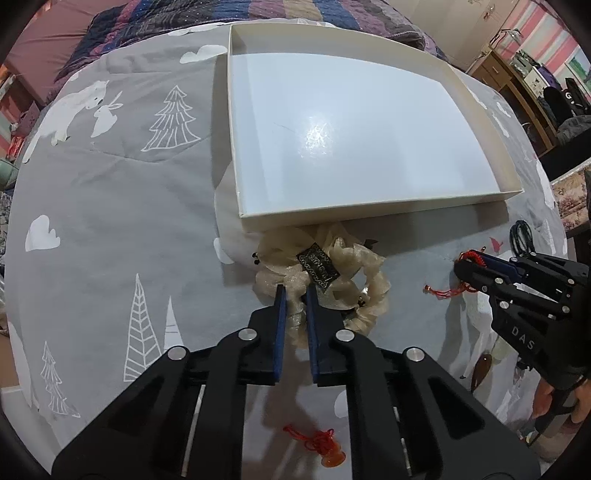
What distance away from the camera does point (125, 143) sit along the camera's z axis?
14.7 cm

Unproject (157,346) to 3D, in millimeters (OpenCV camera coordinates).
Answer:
(-89, 72, 116)

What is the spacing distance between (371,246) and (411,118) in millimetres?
160

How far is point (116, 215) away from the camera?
5.19 inches

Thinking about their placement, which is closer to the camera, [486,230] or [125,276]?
[125,276]

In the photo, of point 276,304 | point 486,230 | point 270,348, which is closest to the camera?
point 270,348

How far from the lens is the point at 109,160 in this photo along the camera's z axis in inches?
5.54

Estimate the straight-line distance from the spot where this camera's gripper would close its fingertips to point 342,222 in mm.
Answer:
60

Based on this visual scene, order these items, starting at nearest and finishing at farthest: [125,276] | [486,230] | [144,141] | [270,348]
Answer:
[270,348]
[125,276]
[144,141]
[486,230]

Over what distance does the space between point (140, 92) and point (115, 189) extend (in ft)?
0.392

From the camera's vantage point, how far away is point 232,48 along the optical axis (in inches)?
7.38

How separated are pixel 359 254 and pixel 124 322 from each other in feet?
0.520

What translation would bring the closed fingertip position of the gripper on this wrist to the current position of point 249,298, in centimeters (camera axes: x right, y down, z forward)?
(-2.8, 0.4, 0.4)

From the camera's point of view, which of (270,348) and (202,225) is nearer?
(270,348)

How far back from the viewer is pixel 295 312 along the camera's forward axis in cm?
11.6

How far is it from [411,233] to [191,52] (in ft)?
1.007

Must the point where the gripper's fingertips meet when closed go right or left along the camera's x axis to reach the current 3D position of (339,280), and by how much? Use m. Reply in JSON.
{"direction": "right", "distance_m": 0.025}

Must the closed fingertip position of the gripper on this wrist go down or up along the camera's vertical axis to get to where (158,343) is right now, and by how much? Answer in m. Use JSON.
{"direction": "down", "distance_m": 0.035}

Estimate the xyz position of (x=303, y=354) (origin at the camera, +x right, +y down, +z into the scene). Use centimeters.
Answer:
(0.5, 7.5, 13.0)

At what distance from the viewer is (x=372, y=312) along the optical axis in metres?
0.119

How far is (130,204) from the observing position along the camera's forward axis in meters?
0.136

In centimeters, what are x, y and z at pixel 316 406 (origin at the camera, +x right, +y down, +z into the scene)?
(1.4, 11.4, 12.1)

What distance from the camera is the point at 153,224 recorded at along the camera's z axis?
0.135 metres

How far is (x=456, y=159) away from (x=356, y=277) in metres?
0.189

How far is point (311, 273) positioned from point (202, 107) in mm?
165

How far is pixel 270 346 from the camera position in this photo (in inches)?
2.87

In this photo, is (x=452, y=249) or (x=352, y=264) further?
(x=452, y=249)
